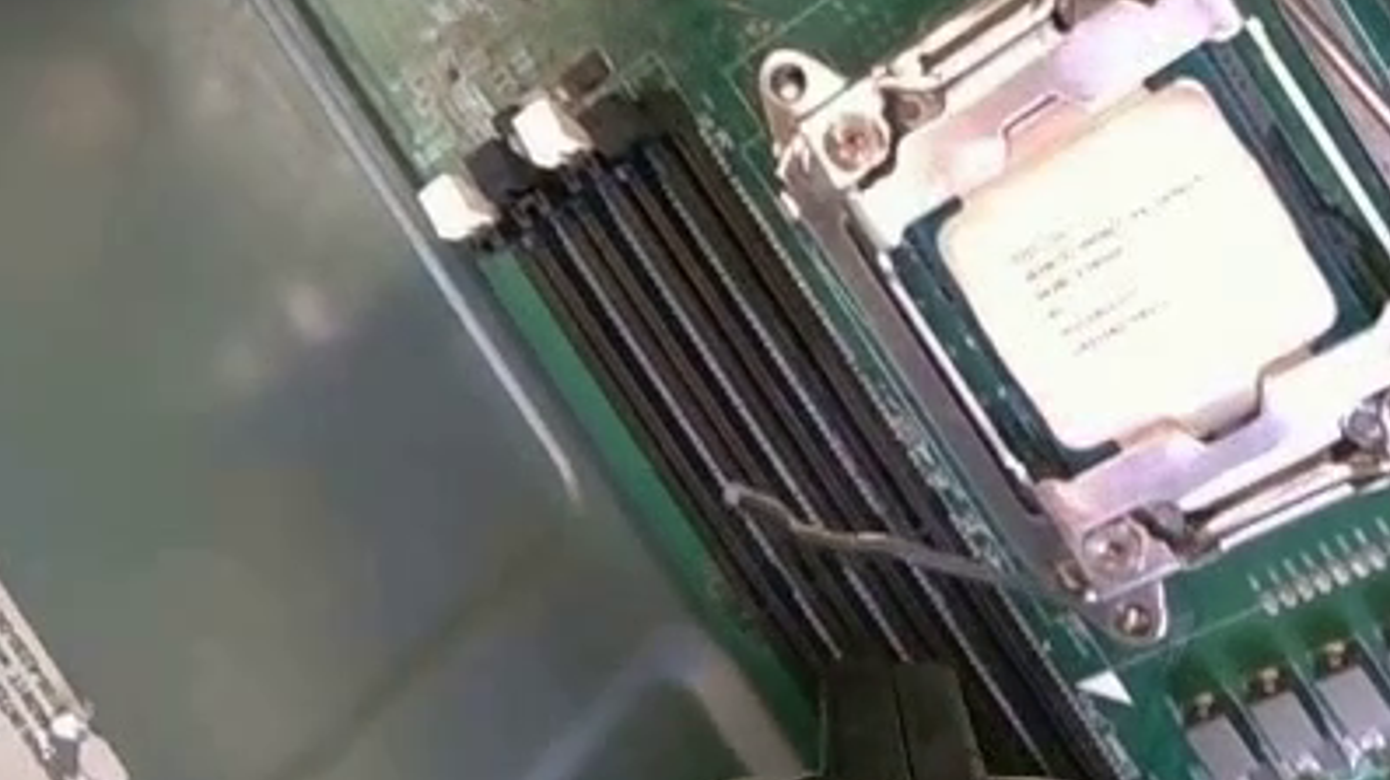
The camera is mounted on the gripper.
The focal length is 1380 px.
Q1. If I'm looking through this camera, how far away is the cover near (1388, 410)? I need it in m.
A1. Around 0.179 m.

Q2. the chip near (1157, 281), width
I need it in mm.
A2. Around 42 mm.

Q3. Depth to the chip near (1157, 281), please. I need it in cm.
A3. Around 18.3 cm.

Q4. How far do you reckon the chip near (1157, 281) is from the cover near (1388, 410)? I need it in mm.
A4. Around 34 mm.

